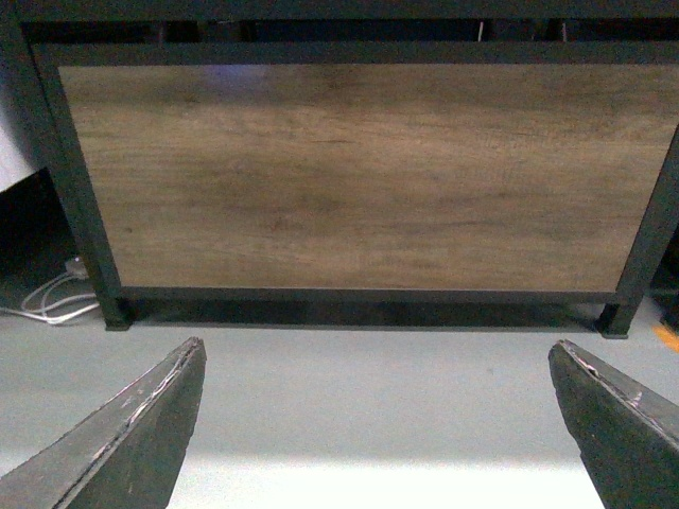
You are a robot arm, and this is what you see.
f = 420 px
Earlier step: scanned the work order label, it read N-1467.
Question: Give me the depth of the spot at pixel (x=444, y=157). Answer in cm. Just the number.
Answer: 65.3

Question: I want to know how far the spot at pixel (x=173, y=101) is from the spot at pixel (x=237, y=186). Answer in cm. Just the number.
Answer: 15.4

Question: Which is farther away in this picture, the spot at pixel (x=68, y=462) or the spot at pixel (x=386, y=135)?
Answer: spot at pixel (x=386, y=135)

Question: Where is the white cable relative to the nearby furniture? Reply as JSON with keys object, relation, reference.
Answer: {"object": "white cable", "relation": "next to", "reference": "left leg of the dark frame"}

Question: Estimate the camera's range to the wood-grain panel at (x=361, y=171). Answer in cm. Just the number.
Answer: 66.7

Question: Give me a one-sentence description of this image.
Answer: A wrist-camera view shows a wood-grain panel set in a dark frame above a pale grey surface, with two dark gripper fingers at the bottom corners and some white cable at the left.

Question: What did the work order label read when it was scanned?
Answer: The work order label read N-1467.

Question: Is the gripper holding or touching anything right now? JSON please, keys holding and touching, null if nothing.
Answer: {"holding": null, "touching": null}

